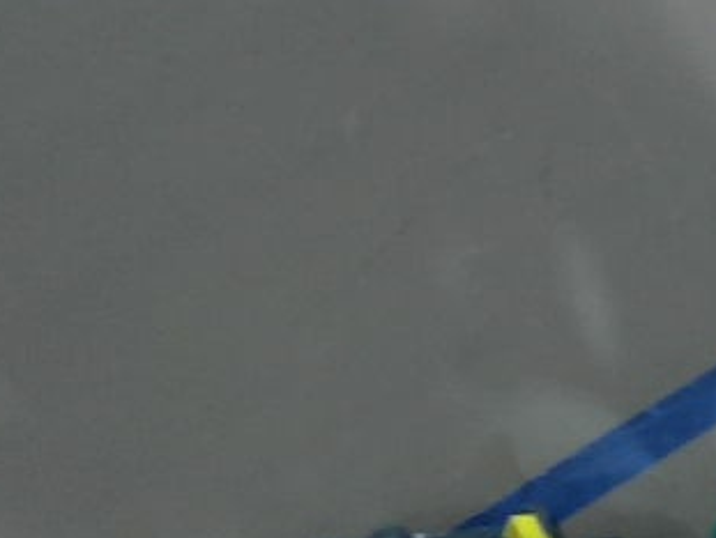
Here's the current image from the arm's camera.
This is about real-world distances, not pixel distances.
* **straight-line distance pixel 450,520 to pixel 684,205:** 6.7 cm
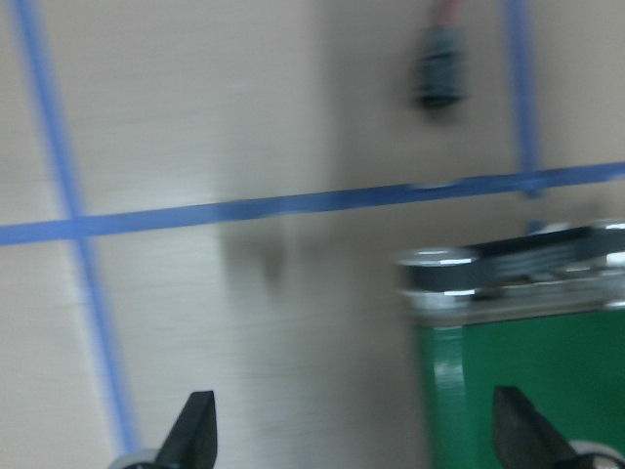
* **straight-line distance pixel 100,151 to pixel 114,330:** 9.4 cm
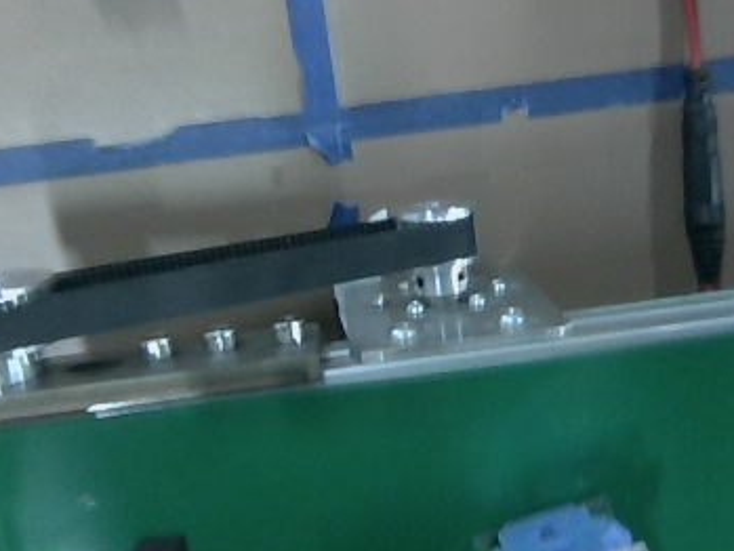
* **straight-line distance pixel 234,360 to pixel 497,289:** 7.4 cm
